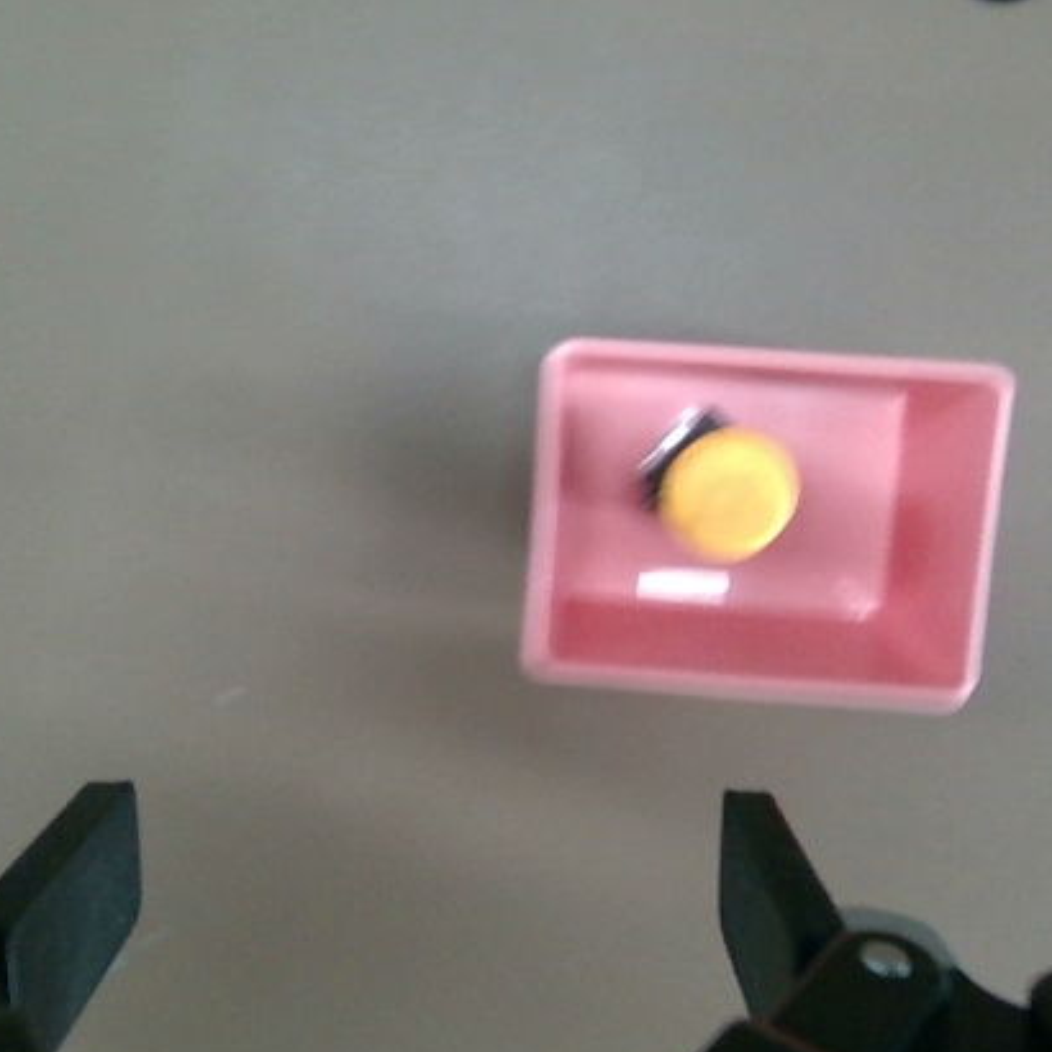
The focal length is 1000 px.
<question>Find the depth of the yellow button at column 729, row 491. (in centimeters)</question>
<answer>30.0 cm</answer>
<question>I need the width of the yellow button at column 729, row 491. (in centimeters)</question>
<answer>4.2 cm</answer>
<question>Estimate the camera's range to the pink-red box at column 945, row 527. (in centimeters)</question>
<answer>34.4 cm</answer>
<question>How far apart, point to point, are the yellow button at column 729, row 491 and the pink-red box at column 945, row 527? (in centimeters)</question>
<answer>9.7 cm</answer>
